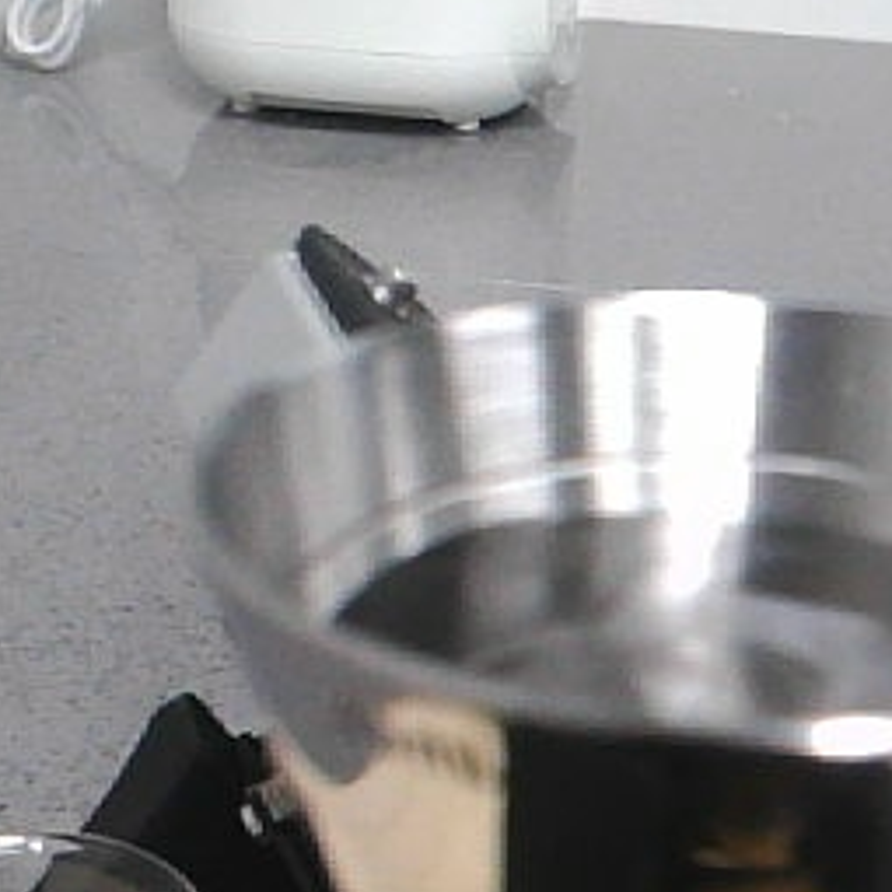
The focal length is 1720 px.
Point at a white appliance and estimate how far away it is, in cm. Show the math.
Position in the image: (393, 15)
Endpoints: (173, 19), (571, 19)
Apparent span = 571 − 173 = 398 px
True span ≈ 21.0 cm
Distance from the camera = focal length × true span ÷ apparent span = 1720 × 21.0 ÷ 398 = 90.8 cm
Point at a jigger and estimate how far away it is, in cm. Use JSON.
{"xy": [764, 683], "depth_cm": 10.2}
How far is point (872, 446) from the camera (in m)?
0.102
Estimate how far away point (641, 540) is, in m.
0.101
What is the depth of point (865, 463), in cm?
10.3
